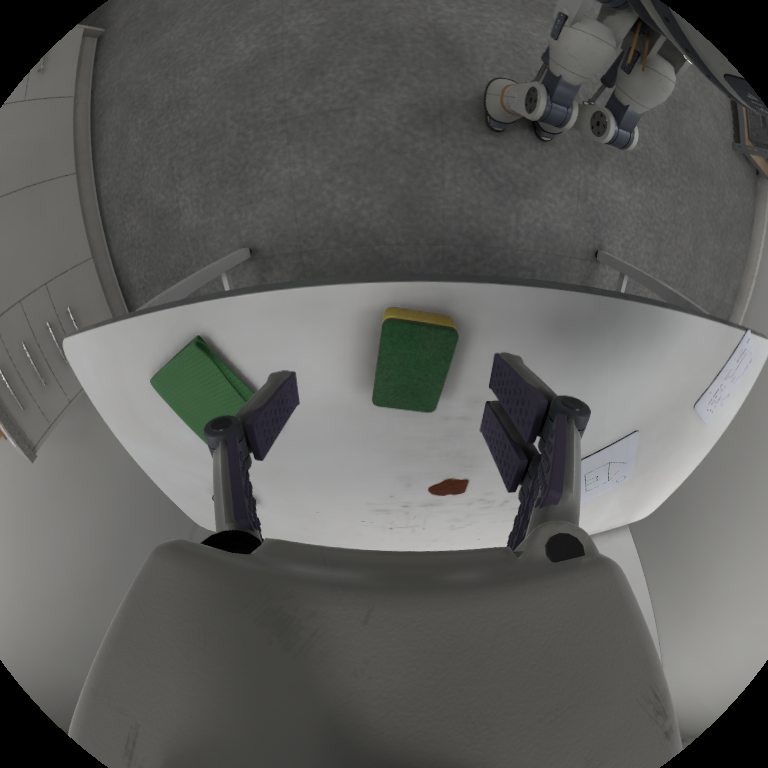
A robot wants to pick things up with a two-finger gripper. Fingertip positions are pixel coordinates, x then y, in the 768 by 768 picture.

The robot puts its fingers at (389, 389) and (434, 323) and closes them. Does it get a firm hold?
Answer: No

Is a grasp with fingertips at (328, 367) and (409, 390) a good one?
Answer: No

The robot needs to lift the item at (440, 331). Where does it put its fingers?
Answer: [[367, 351], [454, 362]]

